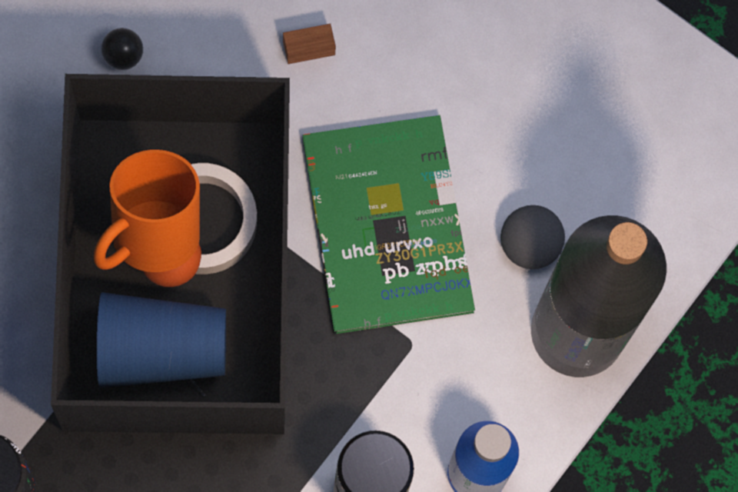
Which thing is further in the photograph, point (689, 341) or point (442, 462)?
point (689, 341)

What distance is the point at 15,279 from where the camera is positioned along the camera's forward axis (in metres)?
2.117

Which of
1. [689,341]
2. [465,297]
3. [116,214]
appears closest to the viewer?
[116,214]

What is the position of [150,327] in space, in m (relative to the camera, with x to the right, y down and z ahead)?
(-0.192, 0.072, 2.025)

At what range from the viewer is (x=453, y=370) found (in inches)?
83.10

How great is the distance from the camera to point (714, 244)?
215.3 centimetres

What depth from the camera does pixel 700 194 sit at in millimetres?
2165

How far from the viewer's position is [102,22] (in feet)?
7.175

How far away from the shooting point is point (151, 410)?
6.520ft

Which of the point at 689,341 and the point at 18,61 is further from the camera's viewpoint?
the point at 689,341

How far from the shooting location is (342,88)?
2.179 meters

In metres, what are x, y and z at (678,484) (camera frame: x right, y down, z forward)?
(0.384, 0.296, 2.852)

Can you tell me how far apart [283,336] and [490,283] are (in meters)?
0.241

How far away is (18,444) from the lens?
2076 mm

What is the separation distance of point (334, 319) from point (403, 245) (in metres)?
0.095

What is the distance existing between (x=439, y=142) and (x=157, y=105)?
0.871 ft

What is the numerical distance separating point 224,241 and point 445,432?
0.888 feet

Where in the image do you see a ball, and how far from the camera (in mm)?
[532, 237], 2087 mm
